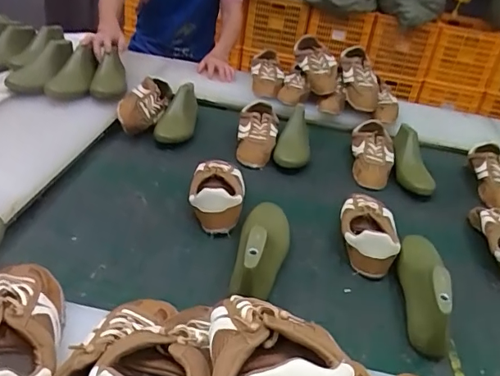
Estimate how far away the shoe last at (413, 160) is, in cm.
117.5
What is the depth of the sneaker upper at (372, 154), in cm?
118.4
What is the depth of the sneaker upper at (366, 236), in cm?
90.0
